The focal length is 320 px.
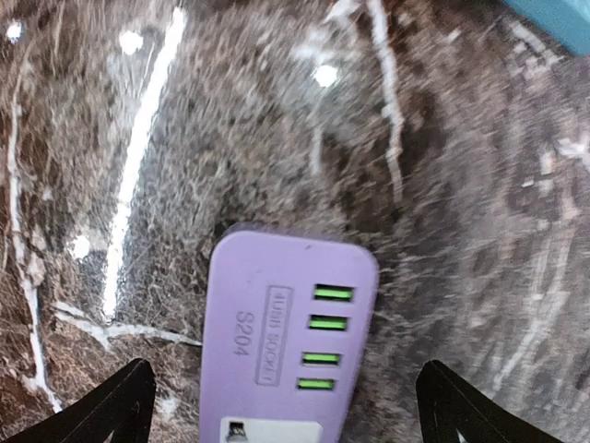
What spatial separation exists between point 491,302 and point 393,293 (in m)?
0.058

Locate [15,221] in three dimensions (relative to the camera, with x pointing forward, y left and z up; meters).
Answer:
(0.107, 0.123, 0.000)

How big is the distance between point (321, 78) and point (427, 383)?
0.386 feet

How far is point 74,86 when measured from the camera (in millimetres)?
106

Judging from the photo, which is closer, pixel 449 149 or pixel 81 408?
pixel 81 408

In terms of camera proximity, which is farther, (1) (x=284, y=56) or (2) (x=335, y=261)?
(1) (x=284, y=56)

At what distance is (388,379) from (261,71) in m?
0.142

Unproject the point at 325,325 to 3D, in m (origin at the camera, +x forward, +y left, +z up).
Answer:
(0.090, -0.012, -0.030)

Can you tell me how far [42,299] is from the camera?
110mm

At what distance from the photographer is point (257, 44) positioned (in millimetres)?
112

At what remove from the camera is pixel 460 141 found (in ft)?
0.401

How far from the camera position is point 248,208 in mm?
116

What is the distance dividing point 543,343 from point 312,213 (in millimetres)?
164

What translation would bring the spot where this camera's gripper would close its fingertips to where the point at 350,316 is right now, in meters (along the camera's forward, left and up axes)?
(-0.003, -0.019, 0.024)

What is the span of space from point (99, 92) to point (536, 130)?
210mm

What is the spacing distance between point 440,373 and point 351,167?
0.080 m

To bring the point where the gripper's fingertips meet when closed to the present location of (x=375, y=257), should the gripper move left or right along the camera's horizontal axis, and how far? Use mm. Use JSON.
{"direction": "right", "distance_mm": 35}

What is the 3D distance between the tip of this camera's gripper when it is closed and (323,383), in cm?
1.2

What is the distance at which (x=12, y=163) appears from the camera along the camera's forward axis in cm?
10.5

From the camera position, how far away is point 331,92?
11.6cm

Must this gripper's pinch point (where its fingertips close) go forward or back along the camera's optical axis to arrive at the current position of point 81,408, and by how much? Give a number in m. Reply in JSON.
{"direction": "back", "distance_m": 0.035}

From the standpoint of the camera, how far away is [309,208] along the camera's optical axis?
11.8cm

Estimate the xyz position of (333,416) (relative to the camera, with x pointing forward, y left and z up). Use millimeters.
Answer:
(93, -16, -66)

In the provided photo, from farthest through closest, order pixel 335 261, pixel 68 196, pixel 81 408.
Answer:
pixel 68 196, pixel 335 261, pixel 81 408

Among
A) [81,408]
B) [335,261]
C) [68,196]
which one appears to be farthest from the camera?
[68,196]

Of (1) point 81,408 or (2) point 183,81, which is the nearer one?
(1) point 81,408

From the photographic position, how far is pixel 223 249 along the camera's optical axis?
0.280ft
